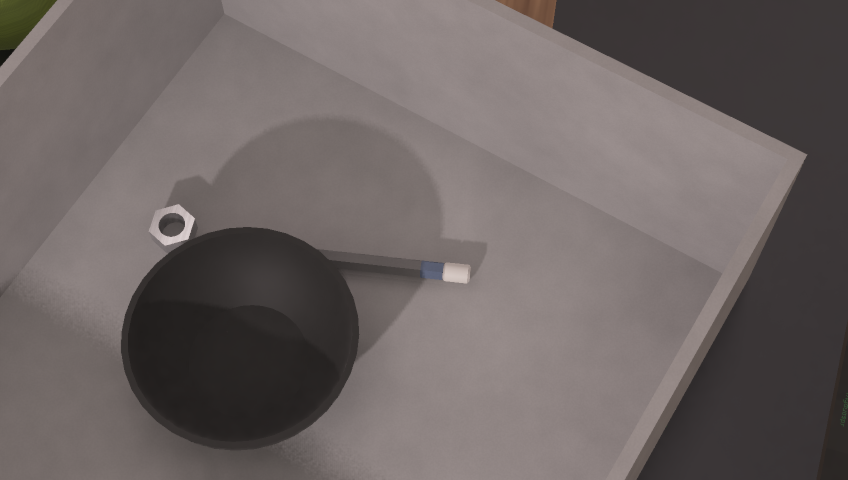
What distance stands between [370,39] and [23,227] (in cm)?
18.2

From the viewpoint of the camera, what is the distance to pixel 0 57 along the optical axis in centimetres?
74.8

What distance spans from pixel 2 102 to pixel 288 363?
170 millimetres

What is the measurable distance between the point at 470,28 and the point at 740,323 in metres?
0.188

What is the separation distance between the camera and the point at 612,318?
26.78 inches

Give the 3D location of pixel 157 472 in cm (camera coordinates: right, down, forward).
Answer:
(-11.8, 10.3, 65.0)

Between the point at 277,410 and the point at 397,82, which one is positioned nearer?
the point at 277,410

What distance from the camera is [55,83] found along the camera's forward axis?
637mm

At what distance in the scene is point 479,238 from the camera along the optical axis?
698 millimetres

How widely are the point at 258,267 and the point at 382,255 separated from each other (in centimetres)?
6.0

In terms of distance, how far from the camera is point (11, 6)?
70.1 centimetres

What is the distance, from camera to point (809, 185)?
0.714 metres

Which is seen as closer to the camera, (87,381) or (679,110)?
(679,110)

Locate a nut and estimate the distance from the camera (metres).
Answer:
[167,219], 0.698 metres

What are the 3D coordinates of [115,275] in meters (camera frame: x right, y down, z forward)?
(-0.145, 0.017, 0.691)

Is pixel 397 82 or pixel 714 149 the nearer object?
pixel 714 149

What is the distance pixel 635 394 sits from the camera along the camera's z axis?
664 millimetres

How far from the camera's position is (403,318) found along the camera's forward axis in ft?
2.234
